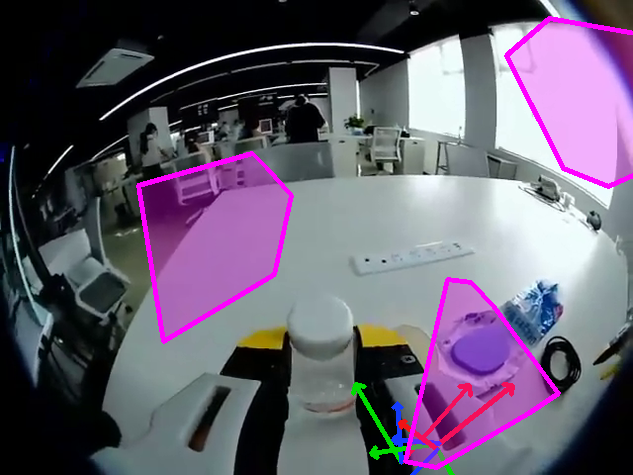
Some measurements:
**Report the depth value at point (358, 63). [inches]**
161.0 inches

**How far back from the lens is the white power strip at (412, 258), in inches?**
15.5 inches

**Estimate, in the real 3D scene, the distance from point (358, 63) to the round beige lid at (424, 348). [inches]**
241.1 inches

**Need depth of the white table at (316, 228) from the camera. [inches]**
20.4 inches

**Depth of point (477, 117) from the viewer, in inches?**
76.7 inches

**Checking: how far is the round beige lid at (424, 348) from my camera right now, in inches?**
6.2 inches

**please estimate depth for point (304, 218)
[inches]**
22.4 inches

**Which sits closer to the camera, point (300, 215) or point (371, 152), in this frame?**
point (300, 215)

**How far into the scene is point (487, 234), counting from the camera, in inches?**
17.7 inches

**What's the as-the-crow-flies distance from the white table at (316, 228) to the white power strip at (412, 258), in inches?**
9.5 inches

